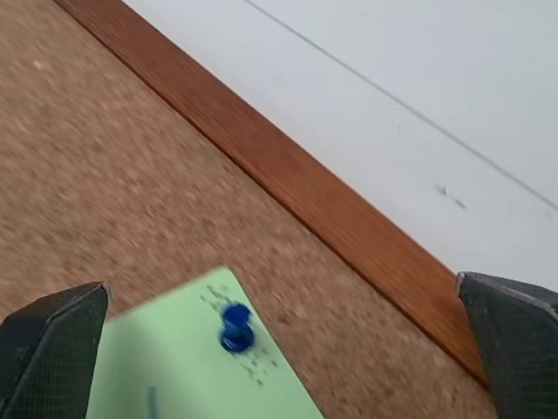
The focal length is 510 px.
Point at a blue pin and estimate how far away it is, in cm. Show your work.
Pixel: (236, 328)
Edges: (237, 302), (237, 352)
Size in pixels = 352 − 302 = 50 px
Actual size ≈ 1.1 cm
Distance = focal length × actual size / size in pixels = 510 × 1.1 / 50 = 11.2 cm
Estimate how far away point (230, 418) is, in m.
0.10
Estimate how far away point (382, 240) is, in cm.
13.2
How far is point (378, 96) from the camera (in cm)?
17.9
